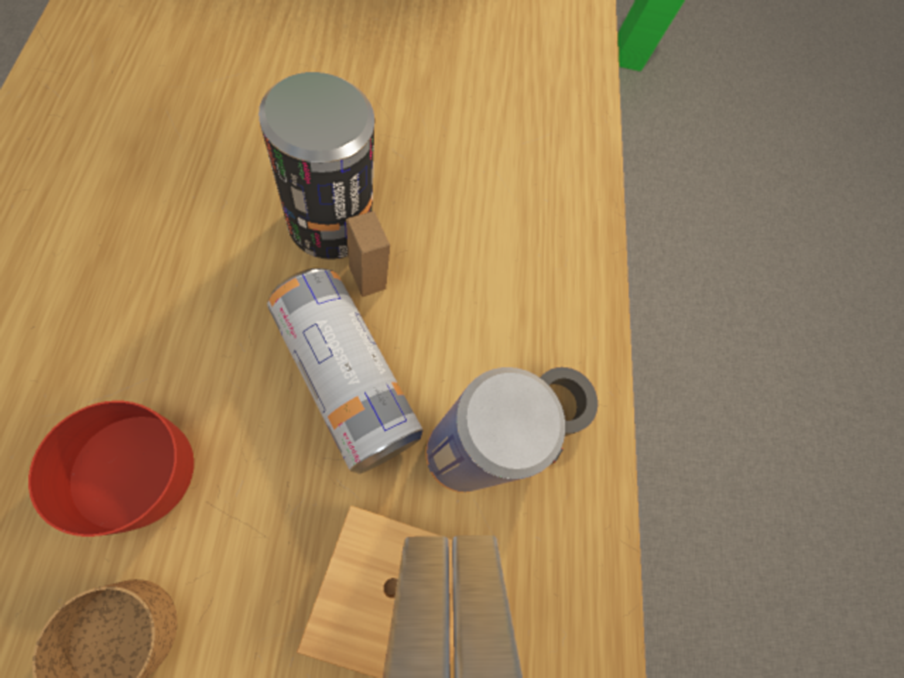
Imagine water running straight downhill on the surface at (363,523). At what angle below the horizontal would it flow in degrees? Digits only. 0
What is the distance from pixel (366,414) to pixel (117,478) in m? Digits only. 0.164
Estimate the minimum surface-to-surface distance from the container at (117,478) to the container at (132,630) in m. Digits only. 0.026
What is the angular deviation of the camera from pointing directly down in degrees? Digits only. 22
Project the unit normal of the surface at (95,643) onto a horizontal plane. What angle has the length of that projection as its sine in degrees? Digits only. 0
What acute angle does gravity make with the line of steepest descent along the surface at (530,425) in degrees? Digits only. 90
